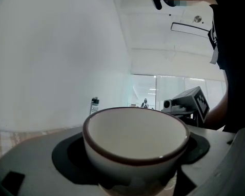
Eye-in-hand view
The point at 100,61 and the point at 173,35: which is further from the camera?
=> the point at 173,35
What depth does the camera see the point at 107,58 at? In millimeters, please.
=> around 1038 mm
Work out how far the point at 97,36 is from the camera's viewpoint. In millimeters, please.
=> around 696 mm
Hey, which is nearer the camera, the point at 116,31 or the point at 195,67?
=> the point at 116,31
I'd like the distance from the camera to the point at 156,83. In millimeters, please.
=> around 3046 mm
